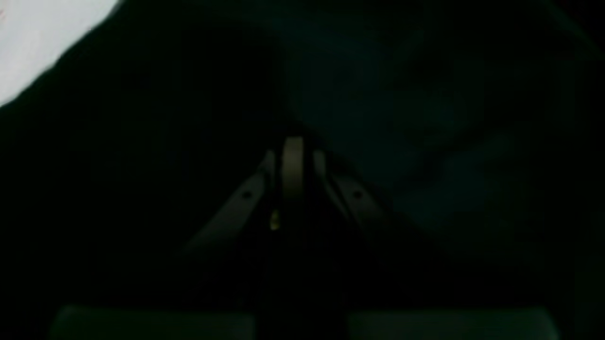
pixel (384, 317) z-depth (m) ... 0.038
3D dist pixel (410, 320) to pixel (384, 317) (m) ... 0.004
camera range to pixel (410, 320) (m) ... 0.037
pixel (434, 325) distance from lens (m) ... 0.037
